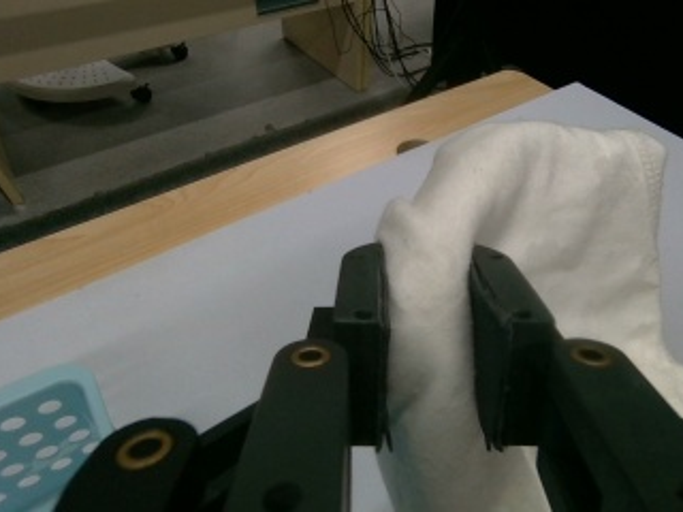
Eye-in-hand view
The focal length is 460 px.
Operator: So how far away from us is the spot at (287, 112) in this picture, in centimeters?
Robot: approx. 159.8 centimeters
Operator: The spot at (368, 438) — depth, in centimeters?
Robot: approx. 8.1 centimeters
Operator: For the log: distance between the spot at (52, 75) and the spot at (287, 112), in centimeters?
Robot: approx. 75.6 centimeters
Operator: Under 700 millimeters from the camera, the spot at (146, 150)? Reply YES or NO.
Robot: NO
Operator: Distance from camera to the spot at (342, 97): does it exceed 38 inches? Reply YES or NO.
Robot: YES
